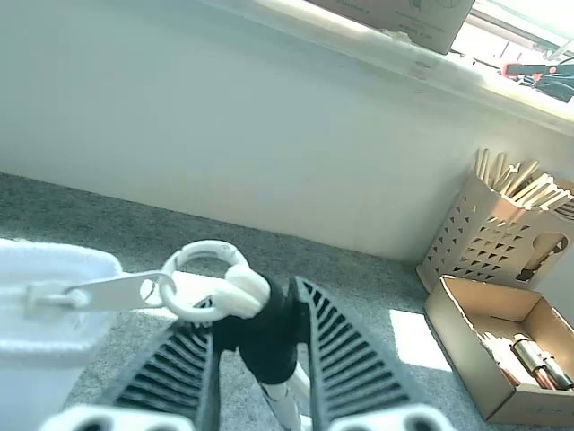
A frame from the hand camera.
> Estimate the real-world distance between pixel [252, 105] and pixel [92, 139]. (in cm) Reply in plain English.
Roughly 21.1 cm.
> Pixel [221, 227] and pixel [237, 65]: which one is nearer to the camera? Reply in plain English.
Pixel [237, 65] sits closer.
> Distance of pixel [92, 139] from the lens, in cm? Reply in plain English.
It's roughly 52.6 cm from the lens.
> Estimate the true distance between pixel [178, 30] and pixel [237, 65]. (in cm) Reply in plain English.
7.6 cm
